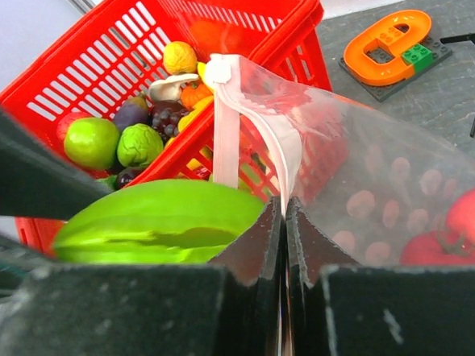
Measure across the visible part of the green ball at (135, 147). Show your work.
Actual size ≈ 6.9 cm
Opposite edges: (120, 163), (154, 129)
Size in pixels = √((154 - 120)² + (163 - 129)²) = 48 px
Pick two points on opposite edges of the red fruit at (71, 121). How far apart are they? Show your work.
Actual size ≈ 5.4 cm
Opposite edges: (56, 135), (82, 112)
Size in pixels = √((82 - 56)² + (135 - 112)²) = 35 px
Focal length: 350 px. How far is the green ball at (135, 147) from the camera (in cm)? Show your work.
Distance from the camera = focal length · actual size / size in pixels = 350 · 6.9 / 48 = 50.3 cm
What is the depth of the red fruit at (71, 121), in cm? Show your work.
Distance from the camera = focal length · actual size / size in pixels = 350 · 5.4 / 35 = 54.0 cm
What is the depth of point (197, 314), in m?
0.031
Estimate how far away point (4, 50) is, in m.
0.718
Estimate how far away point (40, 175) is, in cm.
15.6
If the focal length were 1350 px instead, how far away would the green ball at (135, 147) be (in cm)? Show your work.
Distance from the camera = focal length · actual size / size in pixels = 1350 · 6.9 / 48 = 194.1 cm
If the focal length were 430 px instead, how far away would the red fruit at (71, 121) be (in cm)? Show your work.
Distance from the camera = focal length · actual size / size in pixels = 430 · 5.4 / 35 = 66.3 cm
